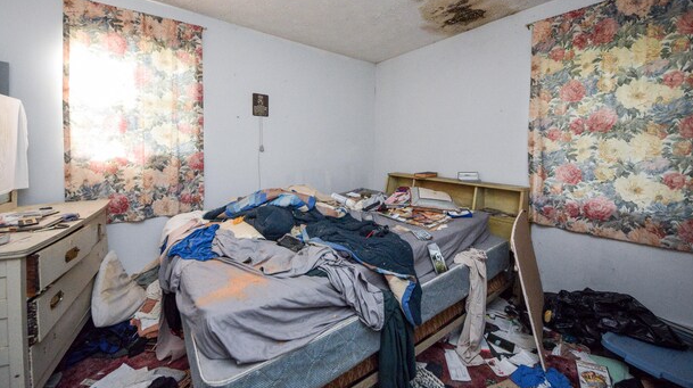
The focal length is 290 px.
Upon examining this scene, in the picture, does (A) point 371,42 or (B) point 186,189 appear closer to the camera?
(B) point 186,189

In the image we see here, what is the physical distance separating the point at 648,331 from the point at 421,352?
4.65 feet

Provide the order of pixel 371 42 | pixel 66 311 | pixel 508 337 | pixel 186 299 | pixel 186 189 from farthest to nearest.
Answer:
1. pixel 371 42
2. pixel 186 189
3. pixel 508 337
4. pixel 66 311
5. pixel 186 299

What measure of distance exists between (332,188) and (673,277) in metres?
3.18

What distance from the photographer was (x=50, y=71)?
2.15 m

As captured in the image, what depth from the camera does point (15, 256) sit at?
121cm

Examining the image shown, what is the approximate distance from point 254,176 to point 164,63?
132 cm

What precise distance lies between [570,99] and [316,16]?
2348mm

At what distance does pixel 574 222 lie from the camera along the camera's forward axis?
2.41 meters

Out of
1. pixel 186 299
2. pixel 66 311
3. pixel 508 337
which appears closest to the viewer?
pixel 186 299

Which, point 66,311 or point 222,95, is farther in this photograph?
point 222,95

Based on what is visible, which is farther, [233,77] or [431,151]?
[431,151]

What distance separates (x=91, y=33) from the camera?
7.32 feet

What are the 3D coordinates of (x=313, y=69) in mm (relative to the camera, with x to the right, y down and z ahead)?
(-410, -1541, 3575)

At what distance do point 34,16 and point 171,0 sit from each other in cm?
93

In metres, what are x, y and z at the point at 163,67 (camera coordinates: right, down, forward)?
(-1.60, -1.11, 2.51)

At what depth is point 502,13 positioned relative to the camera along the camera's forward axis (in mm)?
2700

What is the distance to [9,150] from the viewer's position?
175cm

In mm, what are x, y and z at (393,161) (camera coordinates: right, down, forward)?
(649, -462, 4028)

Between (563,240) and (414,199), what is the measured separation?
1.31 meters

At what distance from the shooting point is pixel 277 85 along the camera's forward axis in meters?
3.28

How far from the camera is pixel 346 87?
154 inches

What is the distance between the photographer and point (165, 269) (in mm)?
1758
